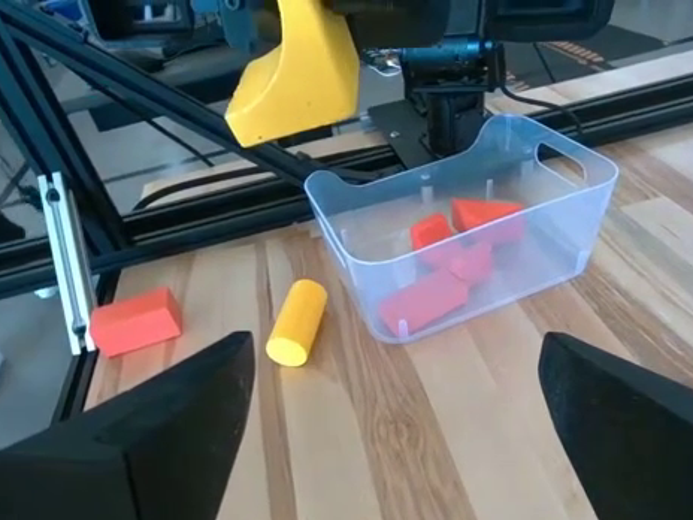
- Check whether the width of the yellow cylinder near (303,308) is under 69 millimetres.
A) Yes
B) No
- A
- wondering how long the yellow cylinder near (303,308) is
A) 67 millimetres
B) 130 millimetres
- A
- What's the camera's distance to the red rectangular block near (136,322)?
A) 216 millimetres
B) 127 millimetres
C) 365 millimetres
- C
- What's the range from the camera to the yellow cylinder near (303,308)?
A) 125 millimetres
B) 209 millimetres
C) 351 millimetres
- C
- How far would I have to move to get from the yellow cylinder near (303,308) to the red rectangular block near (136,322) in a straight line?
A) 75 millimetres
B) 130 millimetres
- B
